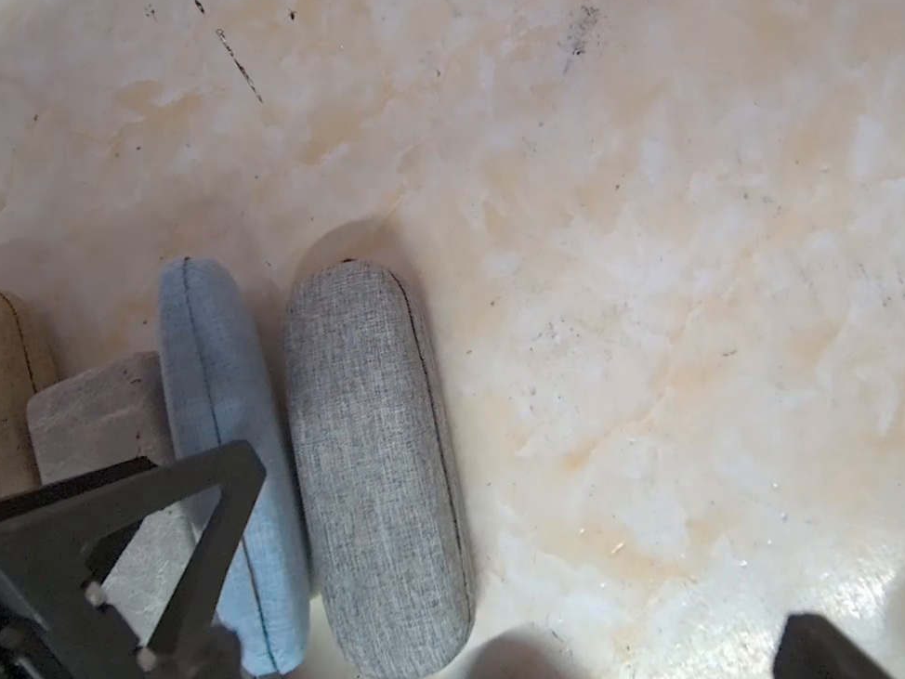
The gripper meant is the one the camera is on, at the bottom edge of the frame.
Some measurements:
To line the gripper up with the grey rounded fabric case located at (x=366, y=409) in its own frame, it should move 2.3 in to the left and 2.2 in down.
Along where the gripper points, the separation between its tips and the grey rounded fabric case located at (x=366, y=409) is 5.9 in.
